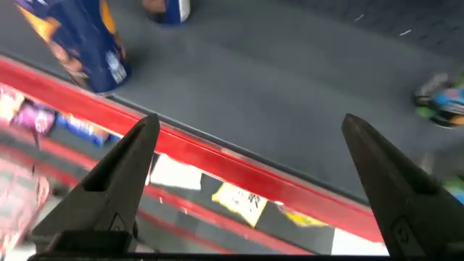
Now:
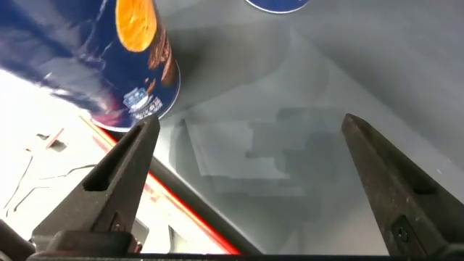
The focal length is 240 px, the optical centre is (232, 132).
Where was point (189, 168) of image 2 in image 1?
[143, 100]
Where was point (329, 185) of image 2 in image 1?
[225, 92]
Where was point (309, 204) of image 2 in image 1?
[216, 102]
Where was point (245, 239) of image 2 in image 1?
[183, 125]
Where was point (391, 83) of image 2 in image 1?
[248, 41]
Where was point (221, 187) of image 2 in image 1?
[163, 104]
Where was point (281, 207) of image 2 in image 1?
[200, 107]
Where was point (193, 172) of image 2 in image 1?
[146, 101]
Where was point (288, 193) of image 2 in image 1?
[203, 100]
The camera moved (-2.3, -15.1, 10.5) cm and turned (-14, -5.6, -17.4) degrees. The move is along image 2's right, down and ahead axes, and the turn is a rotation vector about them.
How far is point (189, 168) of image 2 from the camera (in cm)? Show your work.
In image 1: (143, 100)
Lens distortion: small
Corrected for the turn = (143, 100) rotated by (14, 5.6, 17.4) degrees = (186, 16)
Shift in y = 16 − 168 = -152 px
Pixels from centre = 16 − 132 = -116 px
Depth = (focal length × move down − pixels from centre × move ahead) / shift = (240 × (-15.1) − (-116) × 10.5) / (-152) = (-3624 − (-1218)) / (-152) = -2406 / (-152) = 15.8 cm
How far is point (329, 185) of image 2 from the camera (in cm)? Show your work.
In image 1: (225, 92)
Lens distortion: small
Corrected for the turn = (225, 92) rotated by (14, 5.6, 17.4) degrees = (271, 32)
Shift in y = 32 − 185 = -153 px
Pixels from centre = 32 − 132 = -100 px
Depth = (focal length × move down − pixels from centre × move ahead) / shift = (240 × (-15.1) − (-100) × 10.5) / (-153) = (-3624 − (-1050)) / (-153) = -2574 / (-153) = 16.8 cm
